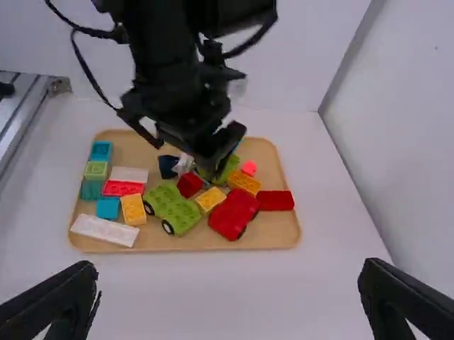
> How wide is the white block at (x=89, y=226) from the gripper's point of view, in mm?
30
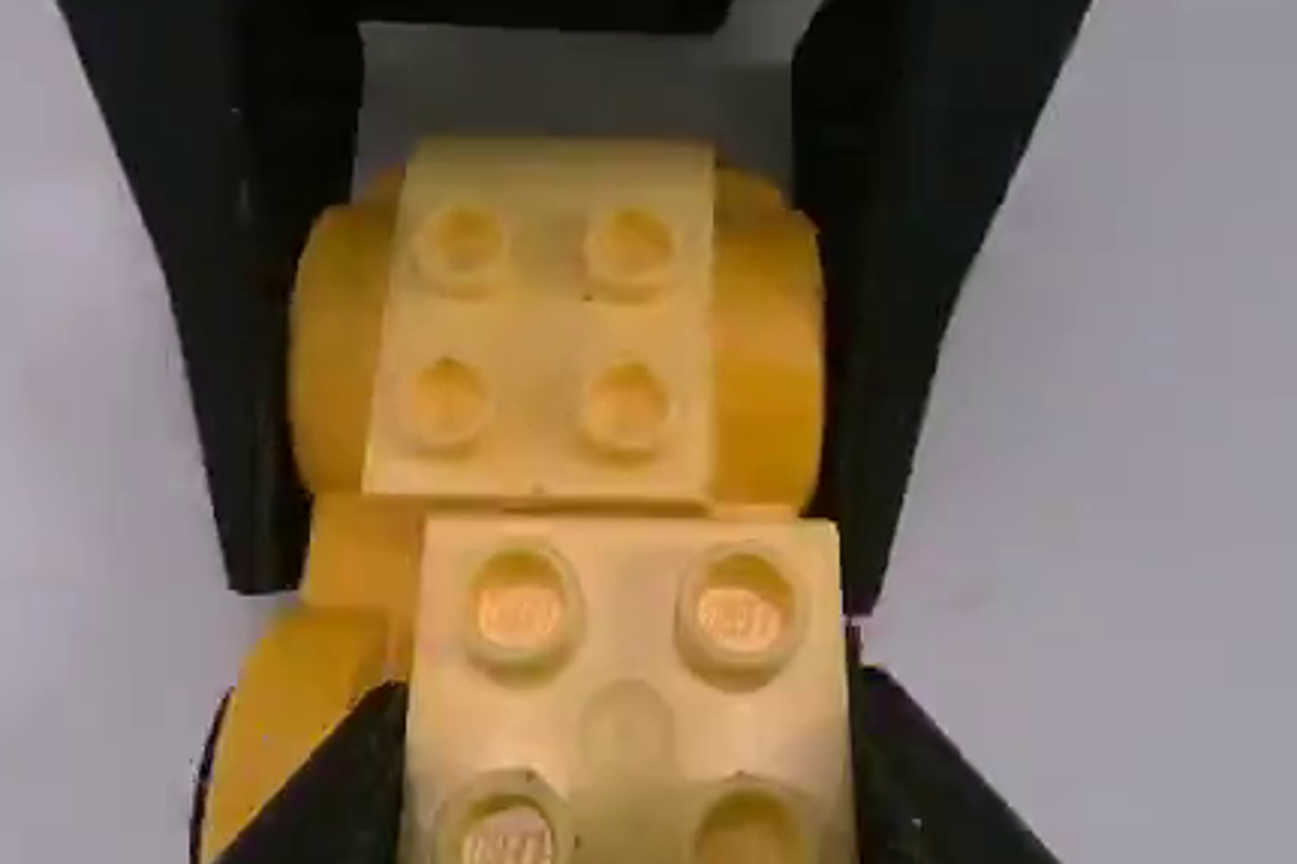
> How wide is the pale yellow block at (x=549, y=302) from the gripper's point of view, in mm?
31
